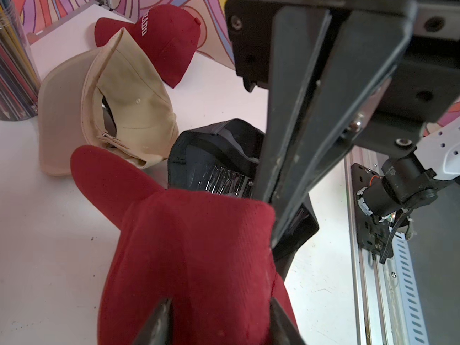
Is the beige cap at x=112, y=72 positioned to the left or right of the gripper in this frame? Left, I think.
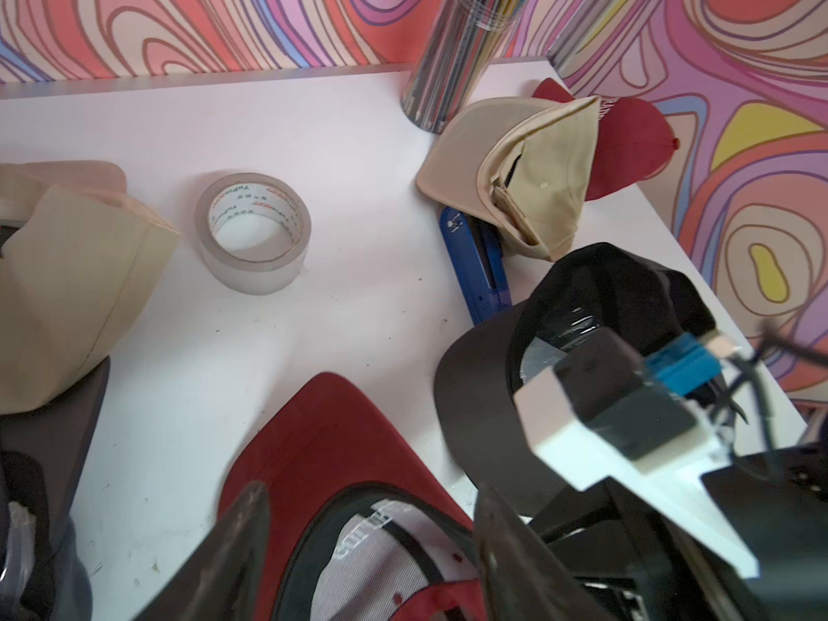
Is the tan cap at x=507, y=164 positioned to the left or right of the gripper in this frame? Right, I think.
